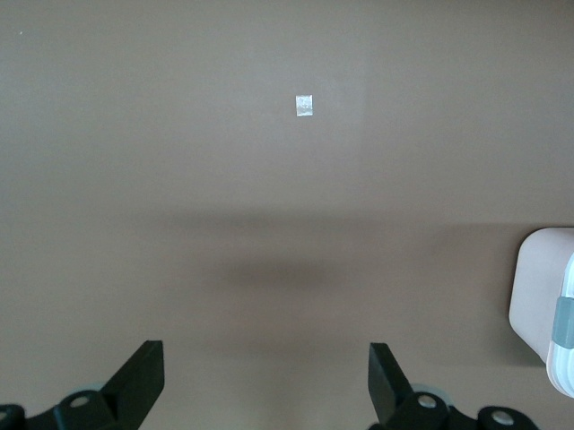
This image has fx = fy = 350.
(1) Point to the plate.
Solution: I'd need a view that shows the plate, and this one doesn't.
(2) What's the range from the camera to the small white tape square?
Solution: 20.3 inches
